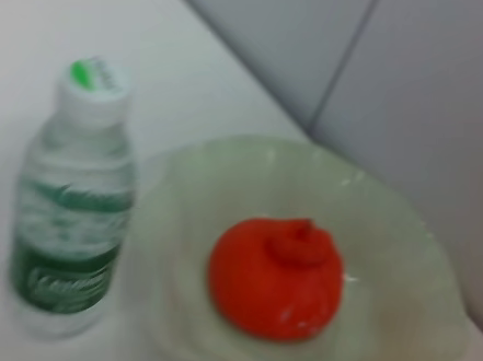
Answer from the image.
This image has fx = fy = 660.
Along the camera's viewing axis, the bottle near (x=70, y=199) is 316 millimeters out.
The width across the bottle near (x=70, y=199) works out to 57 millimeters.
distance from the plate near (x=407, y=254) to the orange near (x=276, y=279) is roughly 112 millimeters
